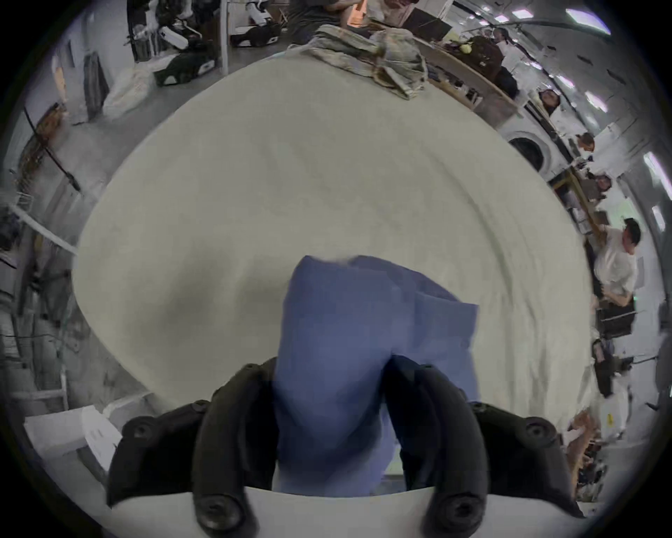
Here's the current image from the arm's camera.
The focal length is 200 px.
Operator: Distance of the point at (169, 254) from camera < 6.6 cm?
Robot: nope
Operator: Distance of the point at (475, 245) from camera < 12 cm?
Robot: nope
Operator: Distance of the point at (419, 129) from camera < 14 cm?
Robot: nope
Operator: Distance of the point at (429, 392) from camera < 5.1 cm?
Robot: nope
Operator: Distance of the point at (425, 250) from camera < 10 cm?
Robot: nope
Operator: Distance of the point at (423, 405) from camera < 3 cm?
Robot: nope
